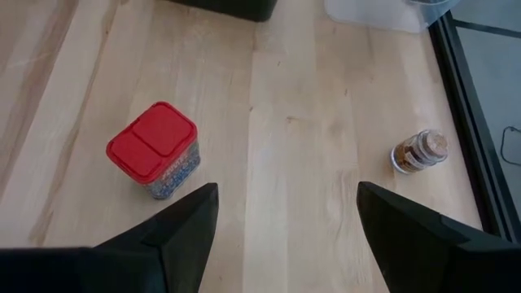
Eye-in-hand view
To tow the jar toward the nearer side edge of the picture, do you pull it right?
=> yes
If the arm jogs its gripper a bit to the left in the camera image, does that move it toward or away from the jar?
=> away from
